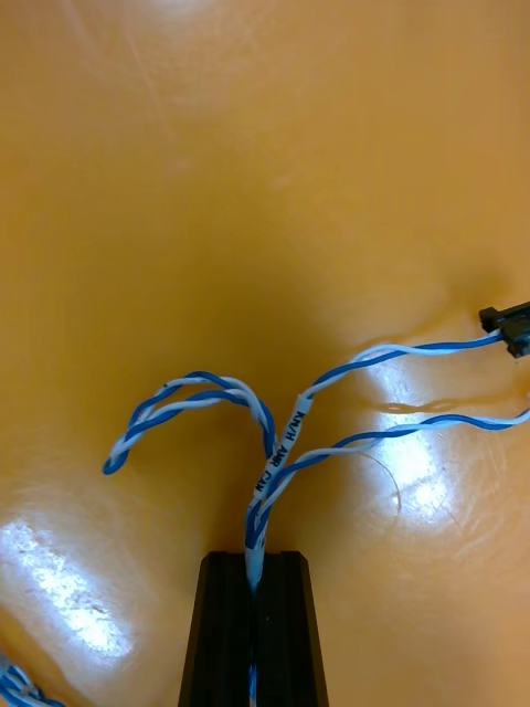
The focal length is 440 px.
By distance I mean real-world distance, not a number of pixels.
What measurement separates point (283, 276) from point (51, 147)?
1.75 inches

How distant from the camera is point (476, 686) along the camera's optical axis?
11.9 centimetres

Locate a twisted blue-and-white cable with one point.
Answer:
[277,442]

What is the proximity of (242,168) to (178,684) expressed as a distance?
123mm

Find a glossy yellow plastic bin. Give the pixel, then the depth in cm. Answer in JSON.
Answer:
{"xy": [277, 167], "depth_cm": 7.4}

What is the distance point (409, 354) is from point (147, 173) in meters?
0.060

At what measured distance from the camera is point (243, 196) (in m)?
0.075

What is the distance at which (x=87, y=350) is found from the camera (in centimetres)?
8.2

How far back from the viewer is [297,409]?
90 millimetres

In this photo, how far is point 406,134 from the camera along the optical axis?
74mm

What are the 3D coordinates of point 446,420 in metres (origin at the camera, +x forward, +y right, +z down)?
(0.093, 0.041, 0.014)

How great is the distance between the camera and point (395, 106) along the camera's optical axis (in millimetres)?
73

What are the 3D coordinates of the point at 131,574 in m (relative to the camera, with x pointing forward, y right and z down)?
(0.100, -0.028, 0.051)

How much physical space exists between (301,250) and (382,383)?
32mm

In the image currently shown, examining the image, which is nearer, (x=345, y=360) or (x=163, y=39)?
(x=163, y=39)

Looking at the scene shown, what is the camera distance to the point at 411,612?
0.109 metres

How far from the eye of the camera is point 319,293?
8.3cm

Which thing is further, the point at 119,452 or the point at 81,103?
the point at 119,452
